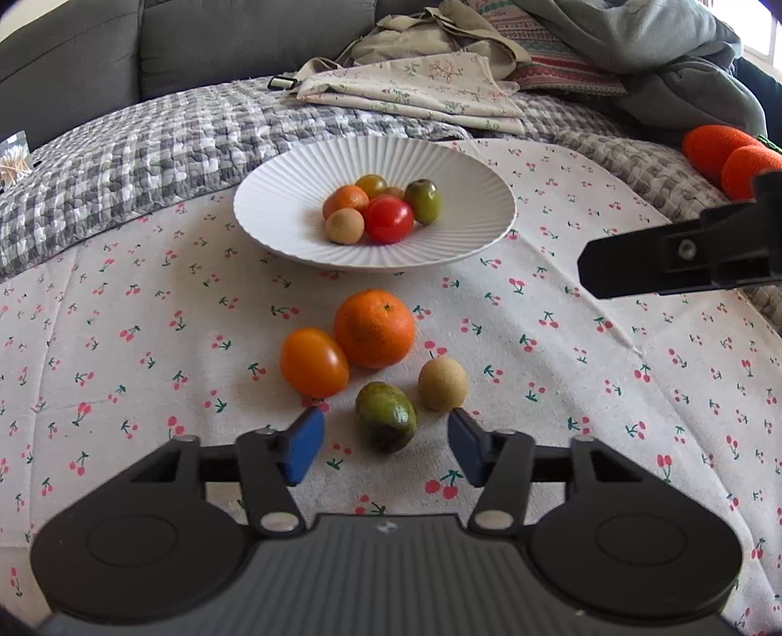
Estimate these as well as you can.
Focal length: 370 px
> If a vertical line is drawn on the image halfway between the orange tomato at <314, 362> and the tan fruit at <443, 383>, is the tan fruit at <443, 383> to its left or right?
[A] right
[B] left
[A] right
> In image pixel coordinates, with x growing rightward, does the orange tomato at <314, 362> have a smaller x value than the tan fruit at <443, 383>?
[A] no
[B] yes
[B] yes
